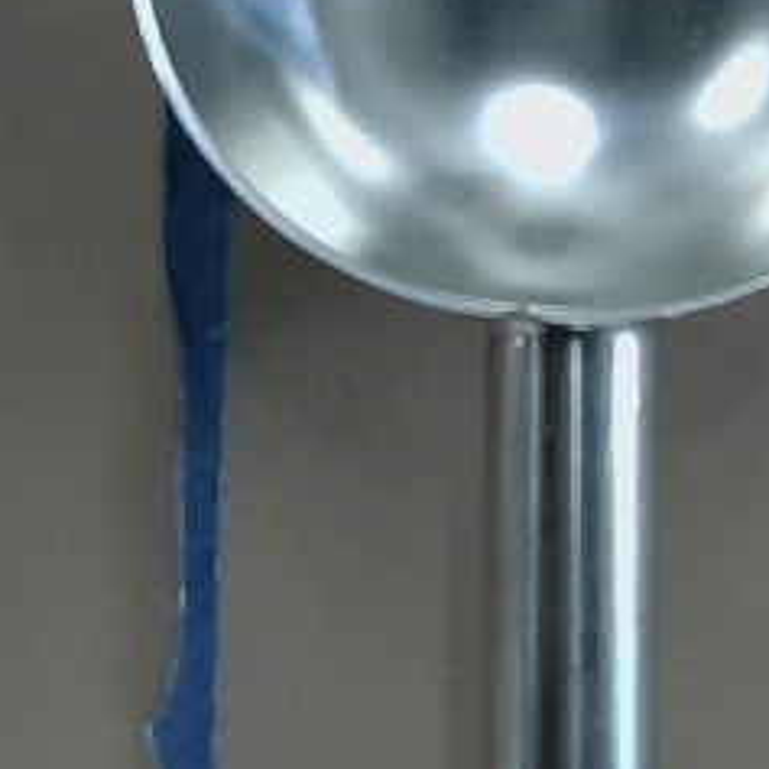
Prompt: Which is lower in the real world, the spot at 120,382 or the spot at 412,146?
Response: The spot at 120,382 is lower.

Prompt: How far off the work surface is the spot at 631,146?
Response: It's 0.02 meters up.

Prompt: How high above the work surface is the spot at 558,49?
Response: It's 0.02 meters up.

